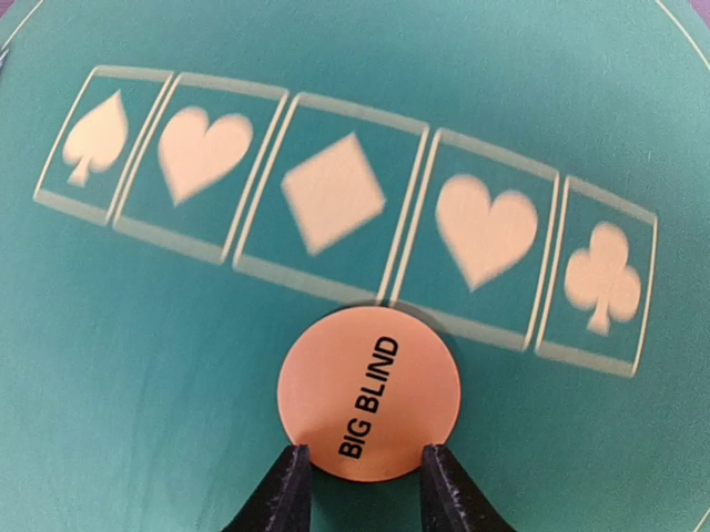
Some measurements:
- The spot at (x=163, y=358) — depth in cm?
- roughly 9.8 cm
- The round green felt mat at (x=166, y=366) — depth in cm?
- roughly 9.7 cm
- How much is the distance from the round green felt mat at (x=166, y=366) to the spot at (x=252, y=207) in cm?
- roughly 5.3 cm
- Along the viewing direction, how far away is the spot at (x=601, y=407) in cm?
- roughly 9.8 cm
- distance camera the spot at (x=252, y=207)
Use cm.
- roughly 10.4 cm
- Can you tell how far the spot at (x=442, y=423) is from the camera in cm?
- roughly 9.1 cm
